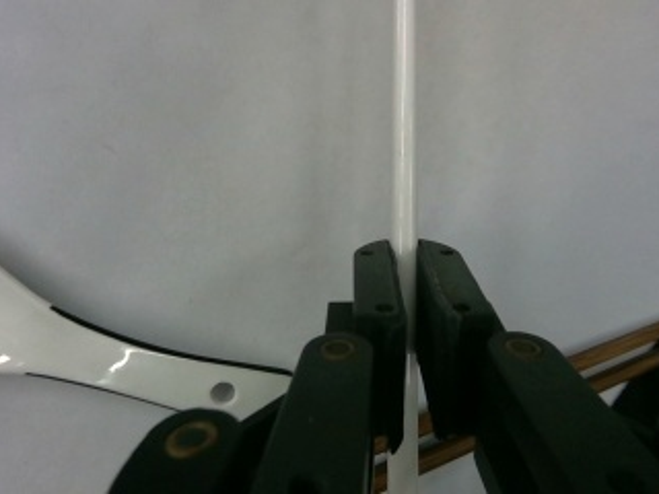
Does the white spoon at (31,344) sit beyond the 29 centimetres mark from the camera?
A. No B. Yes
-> A
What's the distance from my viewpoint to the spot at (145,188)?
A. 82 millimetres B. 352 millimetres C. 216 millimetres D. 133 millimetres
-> D
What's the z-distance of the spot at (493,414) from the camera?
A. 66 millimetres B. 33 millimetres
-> A
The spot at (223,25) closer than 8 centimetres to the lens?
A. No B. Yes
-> A
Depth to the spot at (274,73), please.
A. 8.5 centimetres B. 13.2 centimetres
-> B
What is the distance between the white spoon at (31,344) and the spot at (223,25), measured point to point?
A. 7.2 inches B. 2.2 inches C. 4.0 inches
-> C
